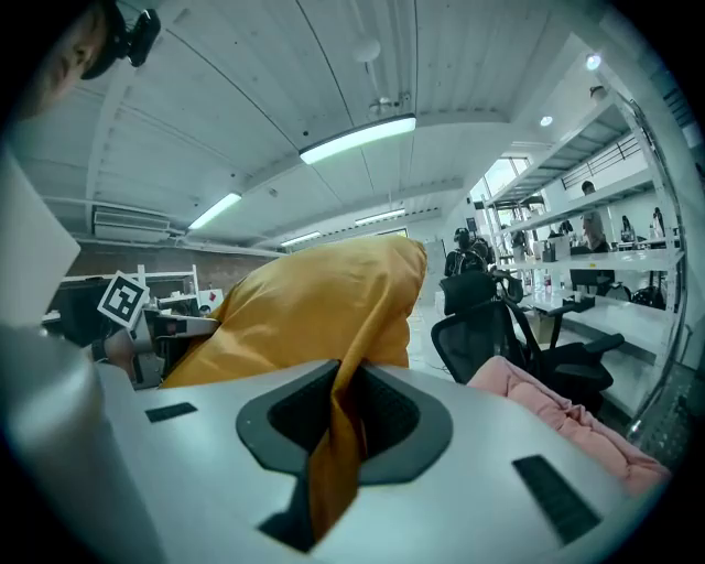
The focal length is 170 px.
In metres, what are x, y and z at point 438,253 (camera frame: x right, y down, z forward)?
(2.492, -0.739, 4.449)

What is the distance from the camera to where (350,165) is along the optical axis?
222.9 centimetres

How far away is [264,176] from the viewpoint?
6.097 ft

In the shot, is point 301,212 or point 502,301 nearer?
point 502,301

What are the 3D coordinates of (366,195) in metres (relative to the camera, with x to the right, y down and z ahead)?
(0.288, -1.764, 3.262)

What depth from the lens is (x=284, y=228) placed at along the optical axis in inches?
156.18

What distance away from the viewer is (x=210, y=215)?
6.266ft

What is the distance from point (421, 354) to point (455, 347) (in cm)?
177.0

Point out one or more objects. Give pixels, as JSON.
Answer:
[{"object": "pillow", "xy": [314, 310]}]

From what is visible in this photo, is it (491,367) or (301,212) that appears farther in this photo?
(301,212)

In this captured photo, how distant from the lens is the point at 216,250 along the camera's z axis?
3.262 meters

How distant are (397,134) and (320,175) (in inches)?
50.55

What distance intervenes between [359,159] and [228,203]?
75.79 inches

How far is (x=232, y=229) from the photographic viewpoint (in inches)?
133.60

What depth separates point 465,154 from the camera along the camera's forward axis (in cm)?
204.3

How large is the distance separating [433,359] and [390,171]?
9.733 ft

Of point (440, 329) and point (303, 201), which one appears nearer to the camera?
point (440, 329)

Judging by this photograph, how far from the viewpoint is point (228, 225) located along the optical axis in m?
3.119
